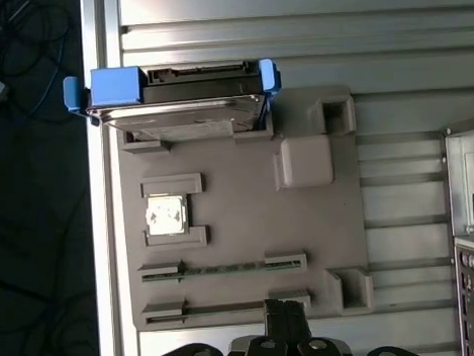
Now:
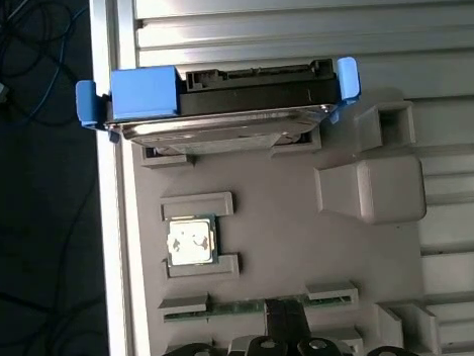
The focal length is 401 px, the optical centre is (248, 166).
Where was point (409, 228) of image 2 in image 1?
[355, 204]
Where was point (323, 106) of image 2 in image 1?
[252, 96]
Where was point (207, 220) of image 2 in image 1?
[180, 197]
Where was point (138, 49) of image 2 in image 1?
[123, 51]
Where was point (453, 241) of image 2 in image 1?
[393, 216]
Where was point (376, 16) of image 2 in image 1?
[327, 23]
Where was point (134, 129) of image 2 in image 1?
[109, 114]
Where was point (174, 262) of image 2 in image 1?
[151, 232]
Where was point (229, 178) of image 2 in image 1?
[200, 162]
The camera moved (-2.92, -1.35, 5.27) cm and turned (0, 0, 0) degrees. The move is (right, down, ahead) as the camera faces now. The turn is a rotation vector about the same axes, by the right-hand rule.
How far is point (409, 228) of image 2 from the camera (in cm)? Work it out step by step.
Same point in image 1: (355, 204)
Lens distortion: small
Corrected for the turn = (355, 204) rotated by (0, 0, 0) degrees = (355, 204)
Disparity in x = 355 - 409 = -54 px
Pixels from centre = 355 - 248 = 107 px
Depth = (focal length · move right - pixels from centre · move ahead) / disparity = (401 · (-2.92) - 107 · 5.27) / (-54) = (-1170.92 - 563.89) / (-54) = -1734.81 / (-54) = 32.1 cm
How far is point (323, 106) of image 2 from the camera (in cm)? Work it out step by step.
Same point in image 1: (252, 96)
Lens distortion: small
Corrected for the turn = (252, 96) rotated by (0, 0, 0) degrees = (252, 96)
Disparity in x = 252 - 323 = -71 px
Pixels from centre = 252 - 248 = 4 px
Depth = (focal length · move right - pixels from centre · move ahead) / disparity = (401 · (-2.92) - 4 · 5.27) / (-71) = (-1170.92 - 21.08) / (-71) = -1192 / (-71) = 16.8 cm
